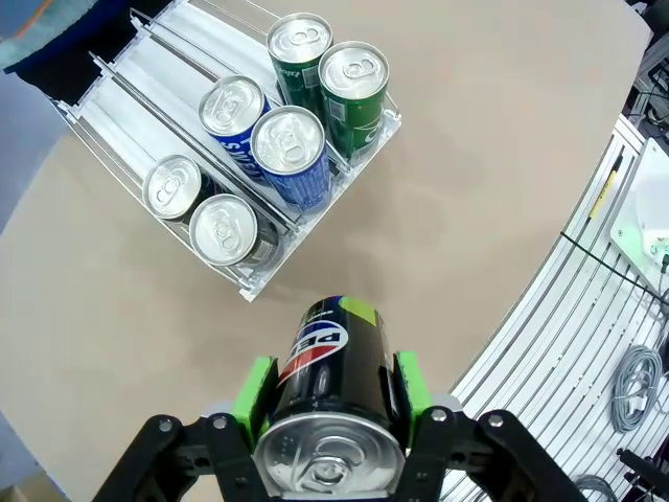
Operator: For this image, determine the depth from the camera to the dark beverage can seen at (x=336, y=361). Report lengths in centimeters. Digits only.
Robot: 13
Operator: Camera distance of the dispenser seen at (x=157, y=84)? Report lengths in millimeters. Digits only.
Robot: 406
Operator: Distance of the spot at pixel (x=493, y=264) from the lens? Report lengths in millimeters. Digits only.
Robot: 378
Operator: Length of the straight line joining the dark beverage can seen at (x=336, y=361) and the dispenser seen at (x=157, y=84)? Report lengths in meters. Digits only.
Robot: 0.44
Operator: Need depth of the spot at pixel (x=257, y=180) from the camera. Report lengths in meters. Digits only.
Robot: 0.37
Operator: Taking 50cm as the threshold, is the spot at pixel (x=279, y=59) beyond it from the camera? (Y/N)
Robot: N
